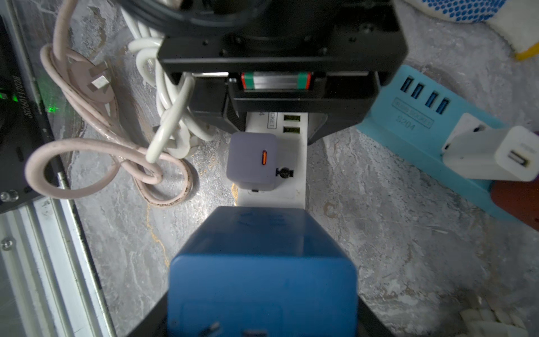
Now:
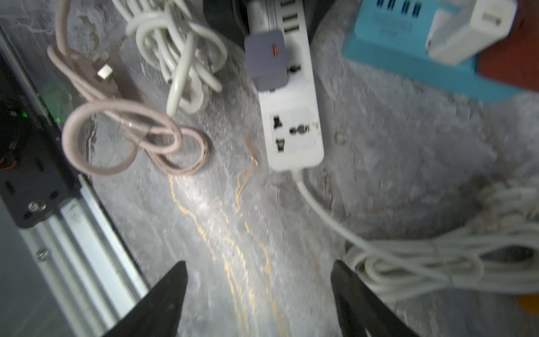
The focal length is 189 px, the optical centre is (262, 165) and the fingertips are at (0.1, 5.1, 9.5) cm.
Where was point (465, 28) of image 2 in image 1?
[487, 157]
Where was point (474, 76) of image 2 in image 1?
[486, 195]
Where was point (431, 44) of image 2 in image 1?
[449, 148]
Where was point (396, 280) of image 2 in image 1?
out of view
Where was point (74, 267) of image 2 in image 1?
[36, 264]
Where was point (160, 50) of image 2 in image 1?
[157, 83]
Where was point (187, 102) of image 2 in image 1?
[173, 147]
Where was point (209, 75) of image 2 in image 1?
[199, 129]
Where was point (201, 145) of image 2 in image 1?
[185, 180]
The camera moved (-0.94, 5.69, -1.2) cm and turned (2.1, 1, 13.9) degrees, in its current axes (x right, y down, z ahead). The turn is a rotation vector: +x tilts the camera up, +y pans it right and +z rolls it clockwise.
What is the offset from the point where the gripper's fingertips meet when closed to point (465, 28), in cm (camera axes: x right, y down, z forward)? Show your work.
In image 1: (487, 157)
Lens distortion: small, but non-square pixels can throw off triangulation
Estimated depth ~ 13.0 cm
Right of the camera ~ 14.1 cm
Down from the camera ~ -8.8 cm
From the fingertips = (right, down, depth) - fingertips = (14.1, -8.8, 13.0) - (0.1, 5.1, 9.5) = (14.0, -13.9, 3.5) cm
Between the fingers? no
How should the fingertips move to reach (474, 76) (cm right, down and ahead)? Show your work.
In image 1: (486, 195)
Lens distortion: small, but non-square pixels can throw off triangulation
Estimated depth ~ 16.2 cm
Right of the camera ~ 18.3 cm
Down from the camera ~ -7.1 cm
From the fingertips = (right, down, depth) - fingertips = (18.3, -7.1, 16.2) - (0.1, 5.1, 9.5) = (18.2, -12.2, 6.7) cm
Between the fingers? no
